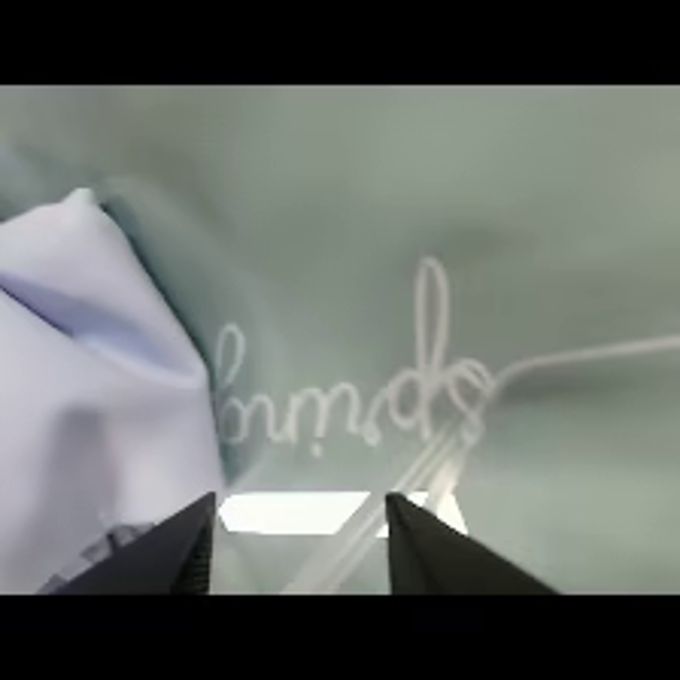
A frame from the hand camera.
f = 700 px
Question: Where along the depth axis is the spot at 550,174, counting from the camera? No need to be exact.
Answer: 6 inches

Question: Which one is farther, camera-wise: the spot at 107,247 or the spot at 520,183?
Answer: The spot at 107,247

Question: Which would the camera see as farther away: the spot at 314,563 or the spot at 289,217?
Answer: The spot at 314,563

